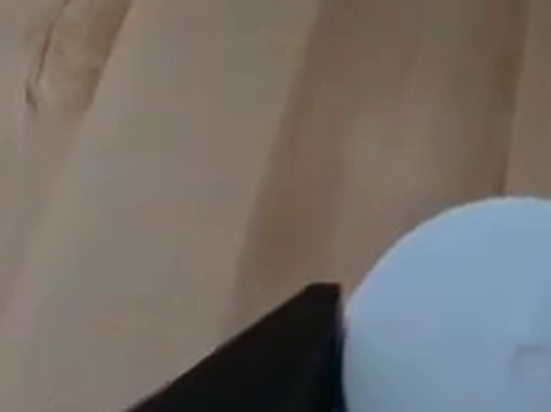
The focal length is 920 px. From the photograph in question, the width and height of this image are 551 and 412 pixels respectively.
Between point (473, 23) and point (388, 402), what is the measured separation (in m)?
0.142

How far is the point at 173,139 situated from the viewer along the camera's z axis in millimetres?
205

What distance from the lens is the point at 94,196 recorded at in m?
0.200

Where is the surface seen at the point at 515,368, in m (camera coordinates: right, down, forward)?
(0.024, 0.016, 0.089)

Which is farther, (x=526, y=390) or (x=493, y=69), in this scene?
(x=493, y=69)

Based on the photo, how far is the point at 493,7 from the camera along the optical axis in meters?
0.215

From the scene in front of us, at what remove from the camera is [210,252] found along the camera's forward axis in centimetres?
19.2

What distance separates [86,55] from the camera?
0.711 feet

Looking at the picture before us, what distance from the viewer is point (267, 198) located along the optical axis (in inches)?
7.75

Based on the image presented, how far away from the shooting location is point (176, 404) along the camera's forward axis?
77 millimetres

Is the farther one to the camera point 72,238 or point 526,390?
point 72,238

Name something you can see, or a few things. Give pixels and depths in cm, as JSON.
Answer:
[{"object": "white cap", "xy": [526, 368], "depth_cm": 8.9}]

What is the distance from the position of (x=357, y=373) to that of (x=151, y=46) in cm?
13.9

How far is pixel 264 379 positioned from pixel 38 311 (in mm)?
117

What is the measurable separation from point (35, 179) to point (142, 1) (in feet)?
0.165

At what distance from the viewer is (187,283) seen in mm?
190

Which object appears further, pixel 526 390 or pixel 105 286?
pixel 105 286

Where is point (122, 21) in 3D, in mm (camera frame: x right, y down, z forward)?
(-34, -43, 220)
